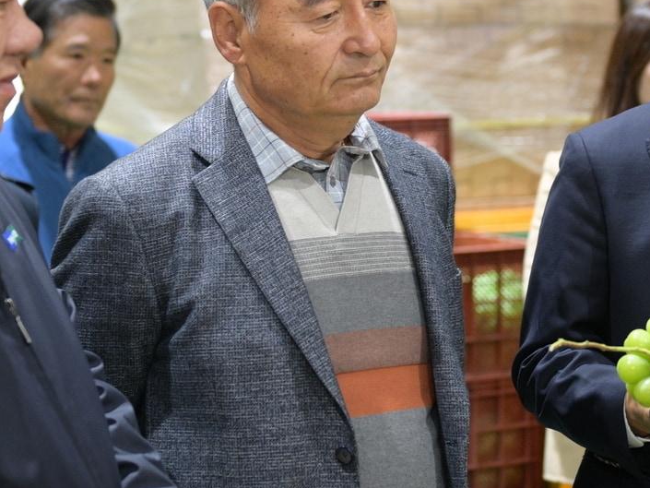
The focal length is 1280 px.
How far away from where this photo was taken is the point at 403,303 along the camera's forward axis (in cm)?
186

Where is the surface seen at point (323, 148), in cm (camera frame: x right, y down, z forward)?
(0, -14, 189)

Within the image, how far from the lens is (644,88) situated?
11.6ft

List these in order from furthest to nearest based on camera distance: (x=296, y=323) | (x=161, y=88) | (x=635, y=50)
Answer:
1. (x=161, y=88)
2. (x=635, y=50)
3. (x=296, y=323)

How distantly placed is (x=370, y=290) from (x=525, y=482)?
5.63 feet

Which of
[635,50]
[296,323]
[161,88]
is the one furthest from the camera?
[161,88]

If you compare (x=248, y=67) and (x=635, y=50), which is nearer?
(x=248, y=67)

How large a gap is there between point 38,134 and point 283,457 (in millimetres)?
2041

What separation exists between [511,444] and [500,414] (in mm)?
131

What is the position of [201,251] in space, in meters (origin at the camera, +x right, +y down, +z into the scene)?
(-0.17, 0.01, 1.77)

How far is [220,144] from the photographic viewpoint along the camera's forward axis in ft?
6.06

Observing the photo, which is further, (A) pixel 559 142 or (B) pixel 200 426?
(A) pixel 559 142

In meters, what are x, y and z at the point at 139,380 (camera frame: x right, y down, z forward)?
(-0.26, 0.19, 1.79)

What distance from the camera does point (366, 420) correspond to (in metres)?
1.79

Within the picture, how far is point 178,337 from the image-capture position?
1.75 metres

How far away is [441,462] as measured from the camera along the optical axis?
186 cm

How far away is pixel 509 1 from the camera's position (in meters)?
4.83

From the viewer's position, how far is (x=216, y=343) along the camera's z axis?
1735mm

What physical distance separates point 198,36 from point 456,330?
2.71m

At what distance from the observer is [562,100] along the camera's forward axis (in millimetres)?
4927

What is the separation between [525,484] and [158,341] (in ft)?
6.02

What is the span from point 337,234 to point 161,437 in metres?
0.38

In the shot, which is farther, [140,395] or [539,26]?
[539,26]
